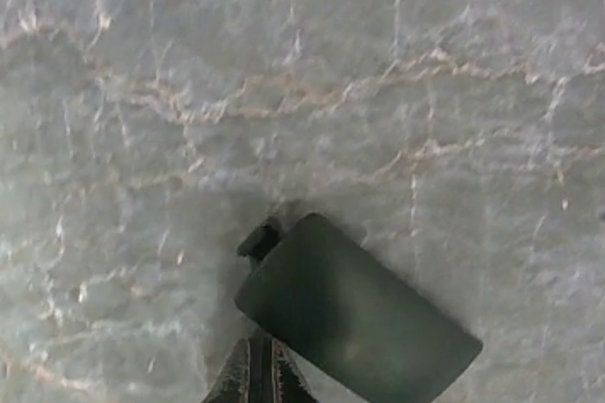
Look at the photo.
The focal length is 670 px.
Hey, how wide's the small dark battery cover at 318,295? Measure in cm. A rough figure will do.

about 3 cm

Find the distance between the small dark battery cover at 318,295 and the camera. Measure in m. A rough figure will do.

about 0.15 m

